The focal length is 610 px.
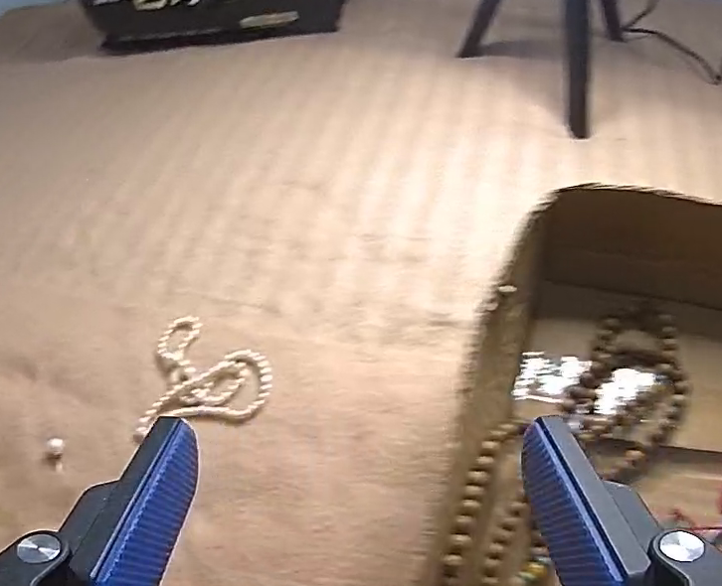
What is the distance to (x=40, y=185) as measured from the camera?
40.8cm

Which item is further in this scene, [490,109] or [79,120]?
[79,120]

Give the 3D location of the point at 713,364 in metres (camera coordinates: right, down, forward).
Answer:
(0.159, 0.033, 0.243)

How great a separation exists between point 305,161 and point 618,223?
0.659 ft

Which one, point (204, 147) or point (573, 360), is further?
point (204, 147)

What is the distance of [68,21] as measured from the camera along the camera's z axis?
22.73 inches

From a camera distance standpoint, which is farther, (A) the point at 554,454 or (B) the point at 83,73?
(B) the point at 83,73

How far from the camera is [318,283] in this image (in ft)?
1.03

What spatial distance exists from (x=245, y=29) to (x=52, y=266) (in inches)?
10.30

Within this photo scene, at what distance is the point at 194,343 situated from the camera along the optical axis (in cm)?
30.3

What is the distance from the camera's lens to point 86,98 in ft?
1.55

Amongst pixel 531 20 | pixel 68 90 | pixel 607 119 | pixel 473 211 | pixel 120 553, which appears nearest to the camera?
pixel 120 553

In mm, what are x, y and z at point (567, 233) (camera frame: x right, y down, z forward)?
(92, -26, 262)

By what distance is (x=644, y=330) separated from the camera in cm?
25.7

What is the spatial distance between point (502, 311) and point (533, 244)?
0.131 feet

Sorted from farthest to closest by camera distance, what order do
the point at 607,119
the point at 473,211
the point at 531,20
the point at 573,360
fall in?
the point at 531,20
the point at 607,119
the point at 473,211
the point at 573,360

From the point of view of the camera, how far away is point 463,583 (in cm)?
18.3

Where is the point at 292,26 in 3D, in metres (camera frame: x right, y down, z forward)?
(-0.057, -0.221, 0.473)

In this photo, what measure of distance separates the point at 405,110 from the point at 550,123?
97 mm

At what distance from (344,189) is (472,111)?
10.7cm

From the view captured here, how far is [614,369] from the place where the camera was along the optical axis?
24.9cm

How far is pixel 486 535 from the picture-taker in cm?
20.9

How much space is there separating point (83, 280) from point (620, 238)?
0.29 metres
